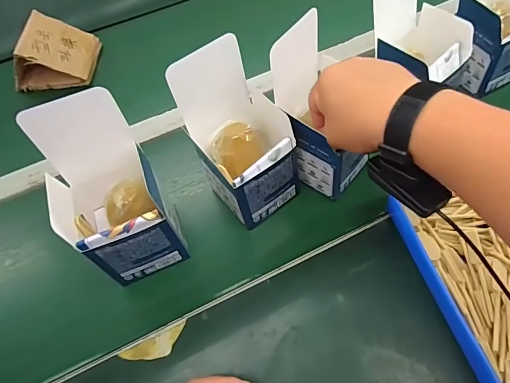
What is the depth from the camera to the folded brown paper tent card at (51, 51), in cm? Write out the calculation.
Edge pixels: (13, 50), (101, 50)
True size across the view ≈ 13.7 cm
Apparent size = 101 - 13 = 88 px
Focal length ≈ 390 px
Distance from the camera = focal length × true size / apparent size = 390 × 13.7 / 88 = 60.7 cm
